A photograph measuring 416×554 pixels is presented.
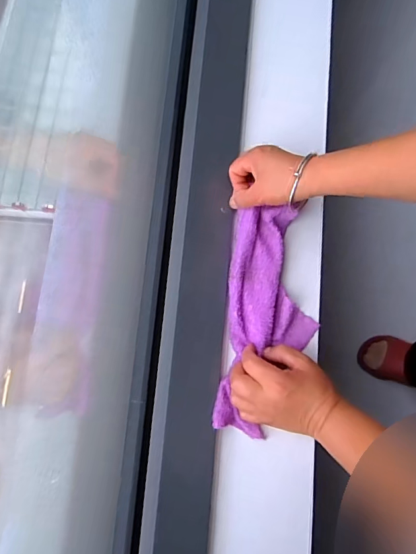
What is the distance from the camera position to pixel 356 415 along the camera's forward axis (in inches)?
17.67

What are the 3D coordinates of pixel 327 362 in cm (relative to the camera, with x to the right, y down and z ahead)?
(34.9, 25.0, 123.3)

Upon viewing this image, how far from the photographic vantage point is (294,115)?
127.4cm

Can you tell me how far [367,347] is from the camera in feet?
3.606

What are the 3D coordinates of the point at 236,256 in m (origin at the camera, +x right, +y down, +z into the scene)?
(0.035, -0.024, 0.510)

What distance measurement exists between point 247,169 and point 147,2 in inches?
29.82

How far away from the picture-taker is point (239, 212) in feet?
1.734

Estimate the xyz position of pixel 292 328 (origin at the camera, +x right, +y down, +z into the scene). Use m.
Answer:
(0.104, 0.064, 0.519)

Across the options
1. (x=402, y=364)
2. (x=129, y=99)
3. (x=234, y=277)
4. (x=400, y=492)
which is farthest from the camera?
(x=129, y=99)

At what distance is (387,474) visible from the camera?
43.8 cm

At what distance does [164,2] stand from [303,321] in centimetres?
89.0

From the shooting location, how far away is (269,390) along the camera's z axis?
45.7 cm

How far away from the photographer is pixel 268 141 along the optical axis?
4.194ft

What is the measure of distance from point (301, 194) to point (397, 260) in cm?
84.9

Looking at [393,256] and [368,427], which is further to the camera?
[393,256]

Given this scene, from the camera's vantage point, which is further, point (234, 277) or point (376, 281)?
point (376, 281)

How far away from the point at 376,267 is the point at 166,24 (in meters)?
0.854

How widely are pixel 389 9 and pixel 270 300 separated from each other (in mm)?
2066

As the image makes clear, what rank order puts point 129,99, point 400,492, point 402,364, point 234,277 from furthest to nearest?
1. point 129,99
2. point 402,364
3. point 234,277
4. point 400,492

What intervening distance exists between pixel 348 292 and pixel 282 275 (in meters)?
0.766

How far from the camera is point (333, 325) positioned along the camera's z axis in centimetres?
124.0

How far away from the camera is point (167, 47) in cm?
107.2

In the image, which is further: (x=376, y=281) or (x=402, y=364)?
(x=376, y=281)
